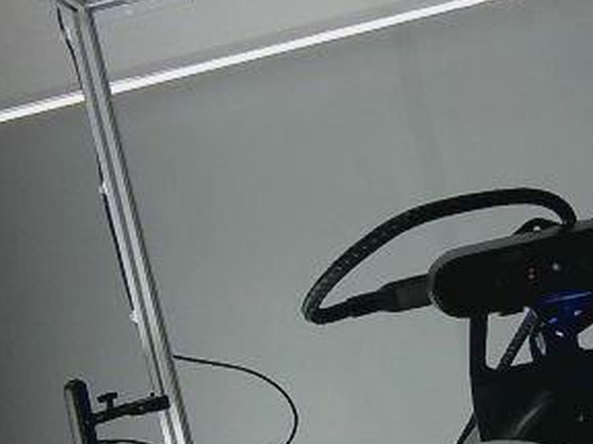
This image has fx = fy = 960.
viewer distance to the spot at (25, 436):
277 centimetres
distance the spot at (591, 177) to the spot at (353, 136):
65 centimetres
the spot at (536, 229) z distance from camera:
33 centimetres
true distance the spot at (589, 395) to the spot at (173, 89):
250 centimetres
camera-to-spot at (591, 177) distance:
249 centimetres
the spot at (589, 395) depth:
30 centimetres
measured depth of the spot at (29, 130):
279 centimetres
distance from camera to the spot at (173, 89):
273 centimetres
